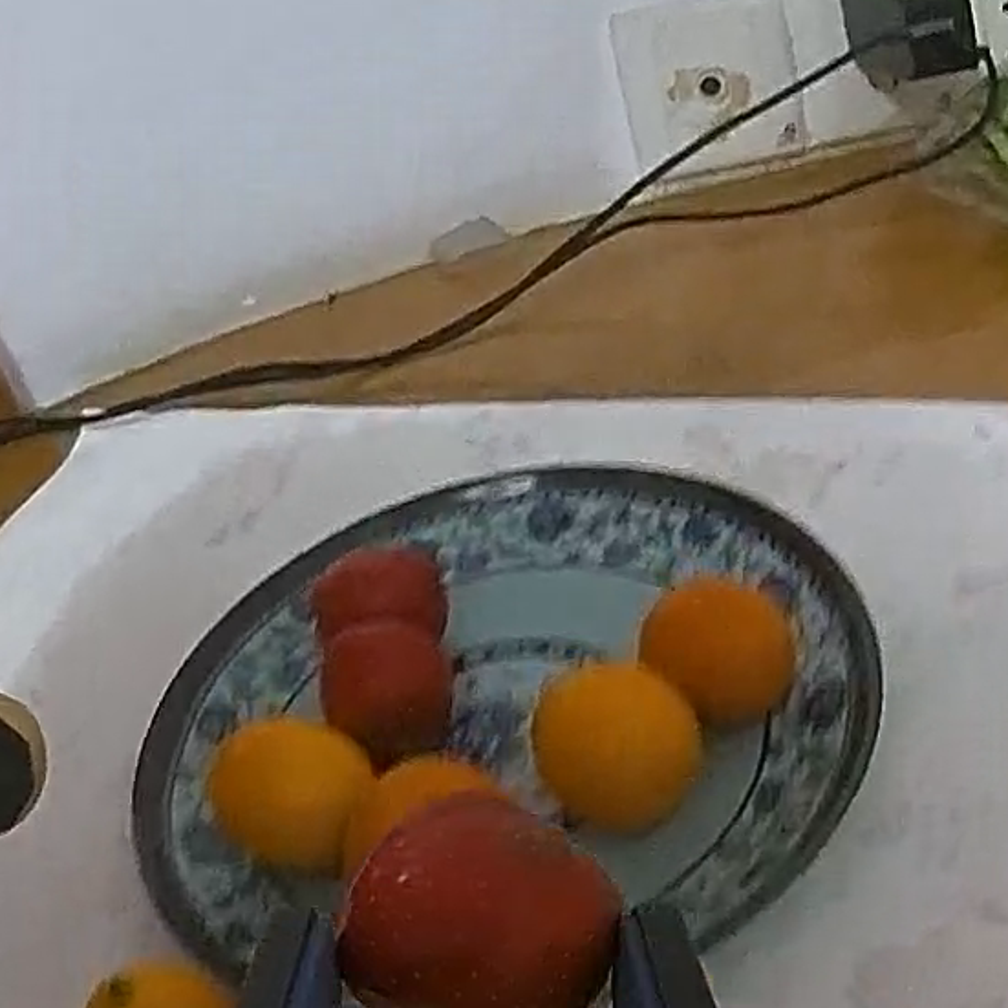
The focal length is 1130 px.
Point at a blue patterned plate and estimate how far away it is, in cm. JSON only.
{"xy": [555, 564], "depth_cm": 30.3}
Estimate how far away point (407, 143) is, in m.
0.492
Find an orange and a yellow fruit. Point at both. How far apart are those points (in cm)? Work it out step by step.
Orange: pixel (617, 745), depth ≈ 21.8 cm
Yellow fruit: pixel (280, 787), depth ≈ 23.0 cm
Gap in the image plane ≈ 6.9 cm
Depth gap = 23.0 − 21.8 = 1.2 cm
Total distance = √(gap in the image plane² + depth gap²) = √(6.9² + 1.2²) = 7.0 cm
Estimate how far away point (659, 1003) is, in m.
0.100
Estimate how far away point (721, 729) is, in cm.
24.3
